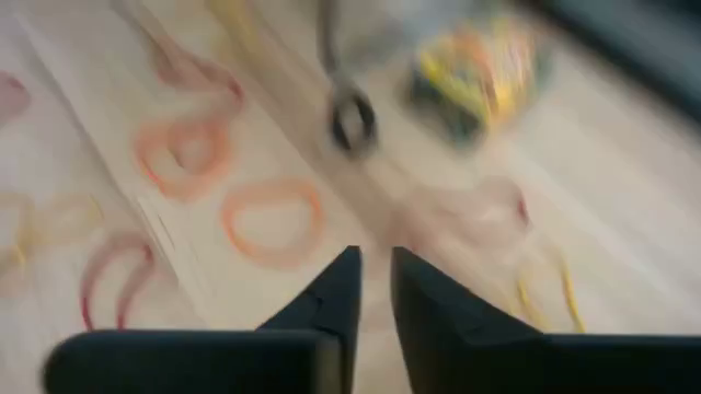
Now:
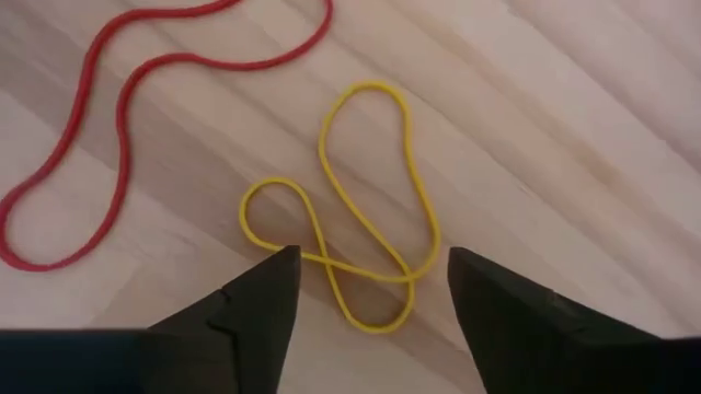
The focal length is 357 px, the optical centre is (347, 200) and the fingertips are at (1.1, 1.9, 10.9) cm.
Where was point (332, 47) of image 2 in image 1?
[535, 232]
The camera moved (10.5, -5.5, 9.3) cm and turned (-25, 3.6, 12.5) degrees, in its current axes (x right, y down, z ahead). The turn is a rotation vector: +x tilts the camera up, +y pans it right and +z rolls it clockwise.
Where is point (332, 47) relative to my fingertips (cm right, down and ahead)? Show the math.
In image 1: (535, 232)
Lens distortion: small
With the camera's turn undone = (535, 232) rotated by (25, -3.6, -12.5) degrees = (506, 31)
Disparity in x = 506 - 332 = 174 px
Pixels from centre = 506 - 347 = 159 px
Depth = (focal length * move right - pixels from centre * move ahead) / disparity = (357 * 10.5 - 159 * 9.3) / 174 = (3748.5 - 1478.7) / 174 = 2269.8 / 174 = 13.0 cm
Right of the camera = (x - centre x) * depth / focal length = (332 - 347) * 13.0 / 357 = -0.5 cm
Down from the camera = (y - centre y) * depth / focal length = (47 - 200) * 13.0 / 357 = -5.6 cm
From the fingertips = (right, down, depth) - fingertips = (-0.5, -5.6, 13.0) - (1.1, 1.9, 10.9) = (-1.6, -7.5, 2.1) cm
If I closed now, would that point be between the fingertips? no
